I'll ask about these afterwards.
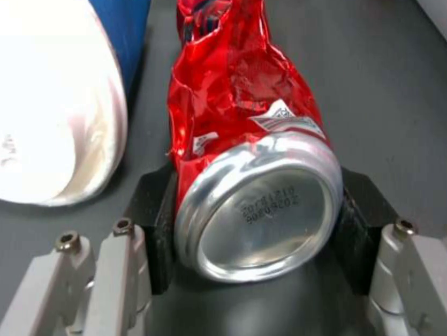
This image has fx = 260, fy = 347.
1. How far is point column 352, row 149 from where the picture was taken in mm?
Somewhere near 132 millimeters.
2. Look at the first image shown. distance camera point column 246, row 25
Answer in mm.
Roughly 108 millimeters from the viewpoint.
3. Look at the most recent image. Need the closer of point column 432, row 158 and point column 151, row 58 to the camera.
Point column 432, row 158 is closer.
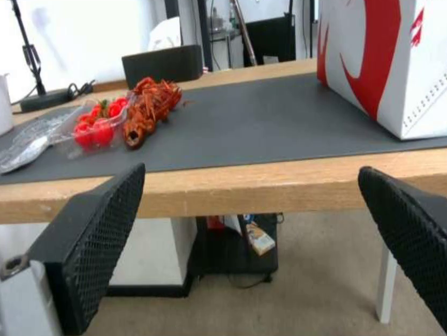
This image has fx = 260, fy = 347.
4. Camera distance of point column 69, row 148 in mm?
Its depth is about 350 millimeters.
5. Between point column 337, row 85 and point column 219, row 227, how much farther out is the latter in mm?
It's 1070 millimeters deeper.
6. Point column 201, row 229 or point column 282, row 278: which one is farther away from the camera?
Point column 201, row 229 is deeper.
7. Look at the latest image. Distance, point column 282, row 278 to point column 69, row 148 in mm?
~1053 millimeters
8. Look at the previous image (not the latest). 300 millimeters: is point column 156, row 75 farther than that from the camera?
no
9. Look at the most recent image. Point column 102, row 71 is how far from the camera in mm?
Point column 102, row 71 sits about 904 millimeters away.
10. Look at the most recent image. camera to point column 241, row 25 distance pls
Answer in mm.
2621 millimeters from the camera.
